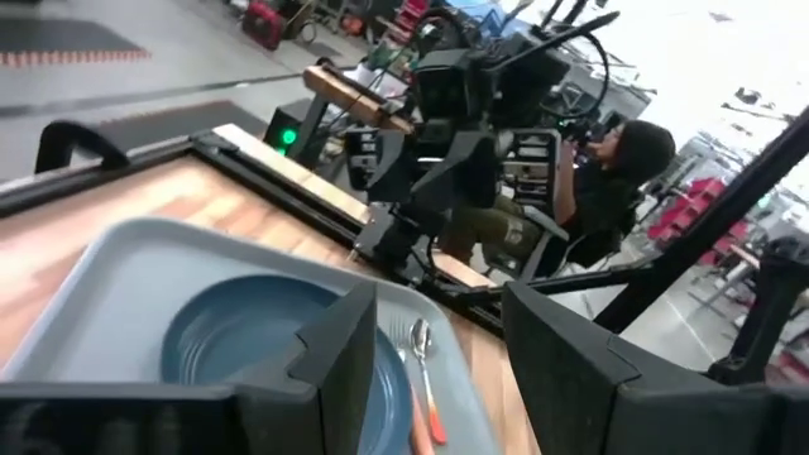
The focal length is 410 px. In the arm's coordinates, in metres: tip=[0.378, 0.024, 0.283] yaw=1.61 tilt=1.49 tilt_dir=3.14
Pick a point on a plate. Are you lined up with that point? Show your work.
Plate: at (240, 348)
Where the gripper would land if it went straight down: below the image
Offset right in the image ≈ -0.049 m
Offset up in the image ≈ 0.235 m
Image right, in the arm's axes = (cos(yaw), sin(yaw)) = (cos(1.61), sin(1.61)) = (-0.039, 0.999)
Image up, in the arm's axes = (-sin(yaw), cos(yaw)) = (-0.999, -0.039)
Move = offset right × image right + offset up × image up = -0.049 × (-0.039, 0.999) + 0.235 × (-0.999, -0.039) = (-0.233, -0.058) m
Goal = tip + move = (0.378, 0.024) + (-0.233, -0.058) = (0.145, -0.034) m
Distance to move = √((-0.233)² + (-0.058)²) = 0.240 m
Lined up (within 0.02 m)? 0.240 ≥ 0.02, so no
